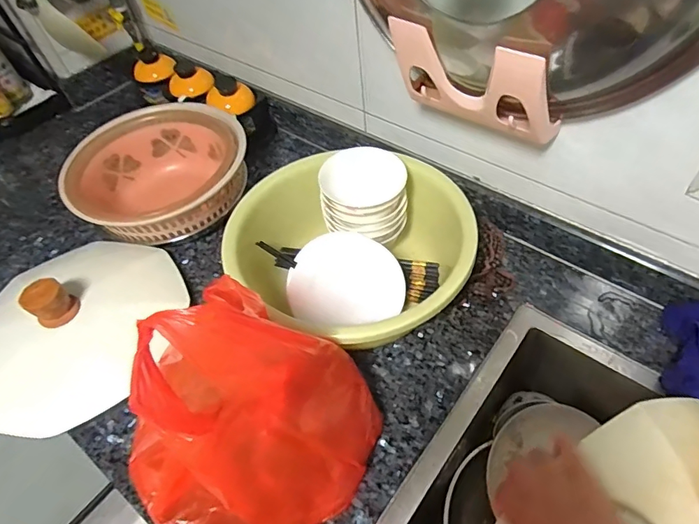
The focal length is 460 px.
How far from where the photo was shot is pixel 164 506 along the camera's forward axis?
465mm

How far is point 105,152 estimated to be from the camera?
788mm

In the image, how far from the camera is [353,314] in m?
0.601

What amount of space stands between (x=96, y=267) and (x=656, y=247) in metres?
0.793

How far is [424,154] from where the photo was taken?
0.740 metres

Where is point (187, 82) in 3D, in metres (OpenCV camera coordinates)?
(-0.310, -0.347, 0.911)

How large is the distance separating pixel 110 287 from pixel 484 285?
20.97 inches

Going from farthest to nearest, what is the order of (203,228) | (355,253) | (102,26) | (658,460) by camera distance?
(102,26) > (203,228) > (355,253) > (658,460)

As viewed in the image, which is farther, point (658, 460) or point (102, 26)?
point (102, 26)

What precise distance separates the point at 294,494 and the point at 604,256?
0.507 metres

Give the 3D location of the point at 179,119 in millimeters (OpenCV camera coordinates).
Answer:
(-307, -259, 858)

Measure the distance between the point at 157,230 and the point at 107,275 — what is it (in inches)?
3.75

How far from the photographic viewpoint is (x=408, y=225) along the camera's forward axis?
0.711 metres

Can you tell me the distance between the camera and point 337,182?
2.078ft

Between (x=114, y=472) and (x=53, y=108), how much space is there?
0.848 metres

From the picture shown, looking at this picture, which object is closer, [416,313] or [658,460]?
[658,460]

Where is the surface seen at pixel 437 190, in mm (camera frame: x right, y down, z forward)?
(123, -99, 629)

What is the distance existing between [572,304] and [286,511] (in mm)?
456

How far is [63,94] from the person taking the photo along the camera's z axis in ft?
3.370

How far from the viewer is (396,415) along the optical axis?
56.0 cm

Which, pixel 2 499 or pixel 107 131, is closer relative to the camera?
pixel 107 131

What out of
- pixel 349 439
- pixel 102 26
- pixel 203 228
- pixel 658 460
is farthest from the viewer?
pixel 102 26

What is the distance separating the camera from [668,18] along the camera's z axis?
405 millimetres
